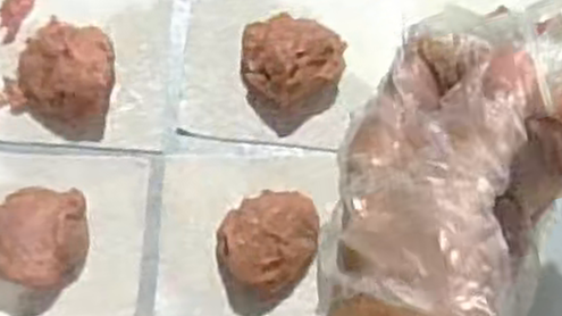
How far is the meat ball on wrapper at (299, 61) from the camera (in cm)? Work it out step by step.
Opposite edges: (240, 61), (345, 61)
Physical size ≈ 4.3 cm
Size in the image = 345 - 240 = 105 px
Focal length ≈ 890 px
Distance from the camera = focal length × physical size / size in the image = 890 × 4.3 / 105 = 36.4 cm
